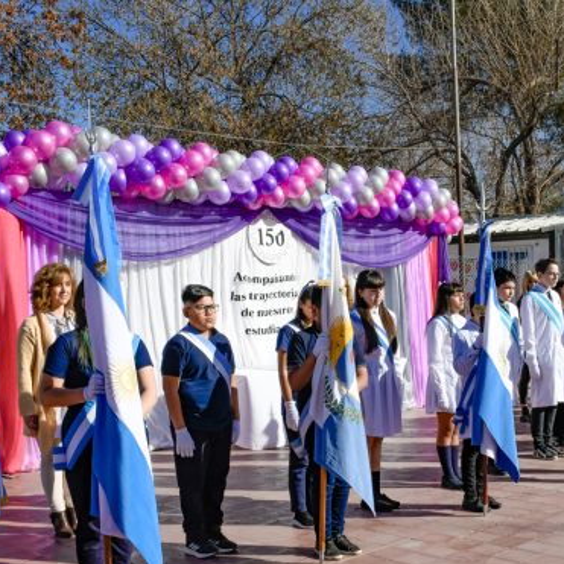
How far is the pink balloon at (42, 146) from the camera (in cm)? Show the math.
Opposite edges: (27, 144), (58, 144)
Physical span ≈ 27.9 cm
Span in pixels = 58 − 27 = 31 px
Focal length ≈ 910 px
Depth = focal length × physical span / span in pixels = 910 × 27.9 / 31 = 819.0 cm
